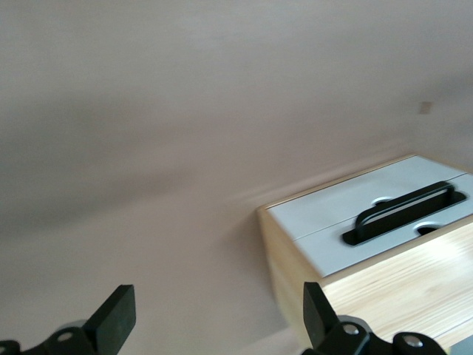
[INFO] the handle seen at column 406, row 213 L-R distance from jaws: 24 cm to the right
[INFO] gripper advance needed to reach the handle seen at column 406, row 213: 22 cm
